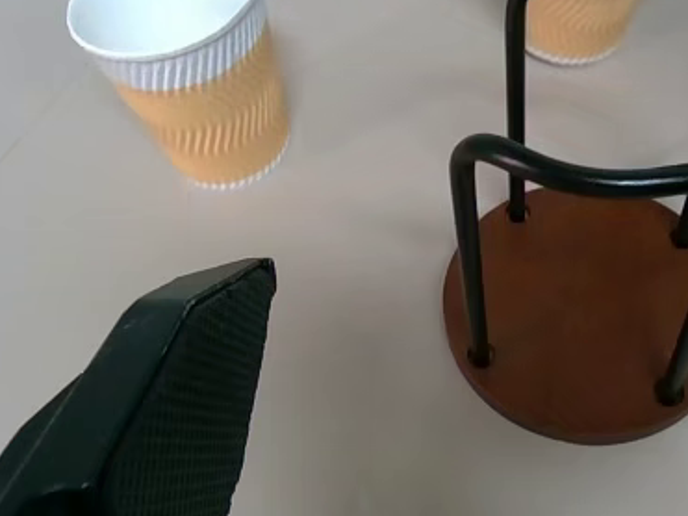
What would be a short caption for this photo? Paper cups and a round-based rack
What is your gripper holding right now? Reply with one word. Nothing
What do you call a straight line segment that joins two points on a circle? A chord
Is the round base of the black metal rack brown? Yes, the rack's round base is brown.
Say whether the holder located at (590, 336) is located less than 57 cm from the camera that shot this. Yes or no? Yes.
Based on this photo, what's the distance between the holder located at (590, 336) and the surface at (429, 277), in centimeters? Approximately 6.6 cm.
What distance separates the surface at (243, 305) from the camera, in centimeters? Approximately 9.5 cm.
